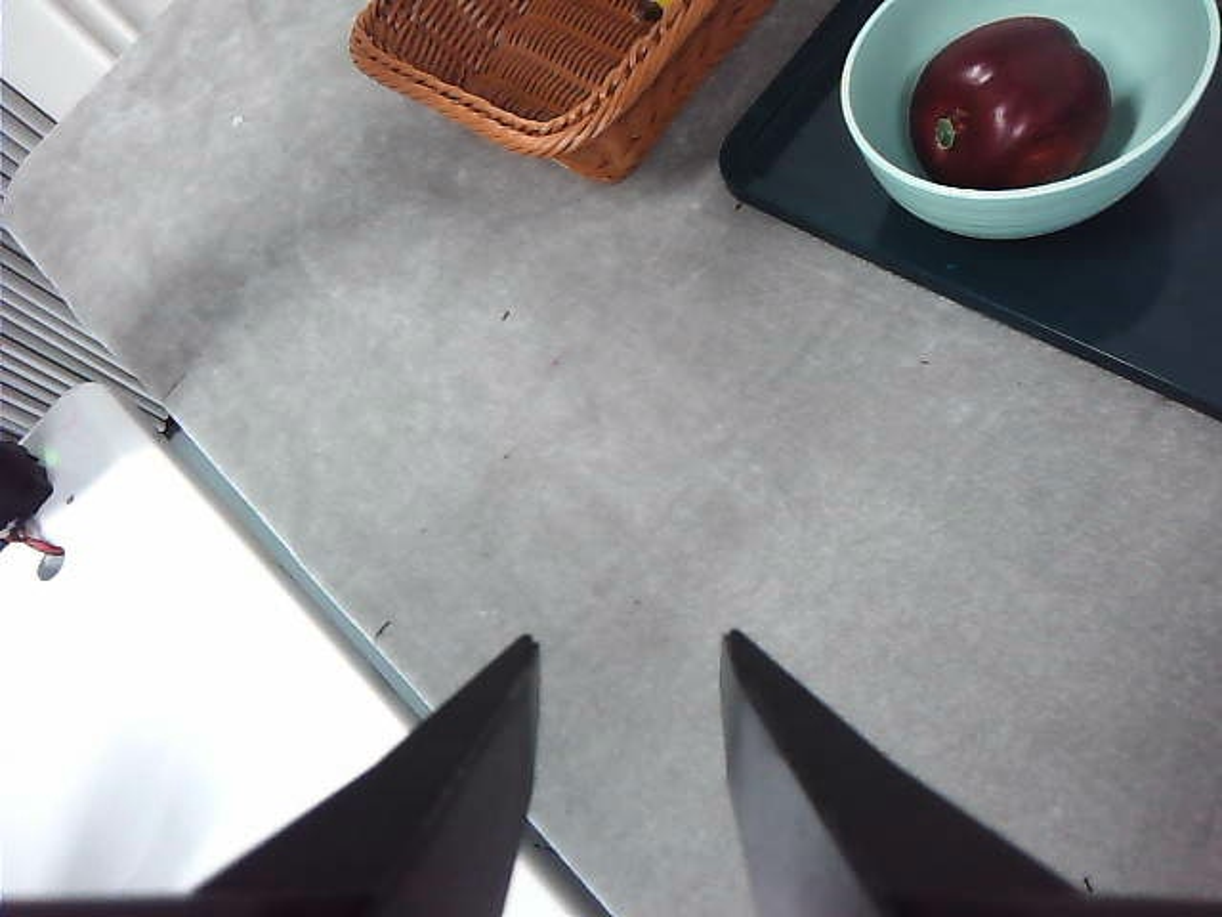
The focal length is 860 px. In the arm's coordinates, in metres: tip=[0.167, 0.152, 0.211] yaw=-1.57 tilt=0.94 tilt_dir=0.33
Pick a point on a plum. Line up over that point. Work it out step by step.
Plum: at (1007, 100)
Going straight down, the gripper lands at: (858, 814)
Error right in the picture ≈ 0.087 m
Error up in the picture ≈ 0.220 m
Picture right, in the arm's axes = (cos(yaw), sin(yaw)) = (cos(-1.57), sin(-1.57)) = (0.001, -1.000)
Picture up, in the arm's axes = (-sin(yaw), cos(yaw)) = (1.000, 0.001)
Move = error right · picture right + error up · picture up = 0.087 · (0.001, -1.000) + 0.220 · (1.000, 0.001) = (0.220, -0.087) m
New position = tip + move = (0.167, 0.152) + (0.220, -0.087) = (0.387, 0.065) m
Length of the move = √(0.220² + (-0.087)²) = 0.237 m
Lined up to begin with (within 0.02 m)? 0.237 ≥ 0.02, so no
